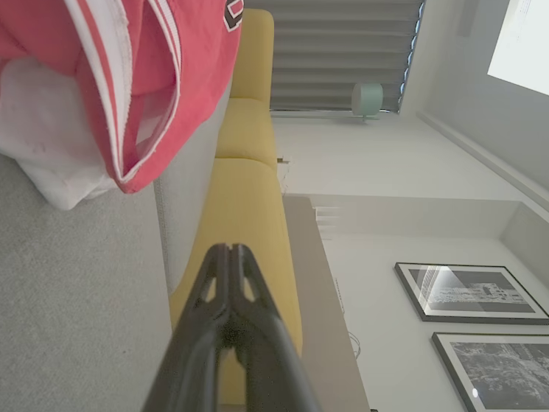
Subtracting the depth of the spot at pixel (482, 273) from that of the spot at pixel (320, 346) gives -0.87 metres.
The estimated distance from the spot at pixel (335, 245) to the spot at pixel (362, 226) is 0.23 metres.
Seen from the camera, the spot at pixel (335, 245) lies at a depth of 2.29 metres.
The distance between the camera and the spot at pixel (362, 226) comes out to 2.38 metres.
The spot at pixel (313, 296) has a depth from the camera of 1.47 metres.
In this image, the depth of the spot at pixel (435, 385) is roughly 1.46 metres.
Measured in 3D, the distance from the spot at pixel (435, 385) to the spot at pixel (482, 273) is 0.89 metres.
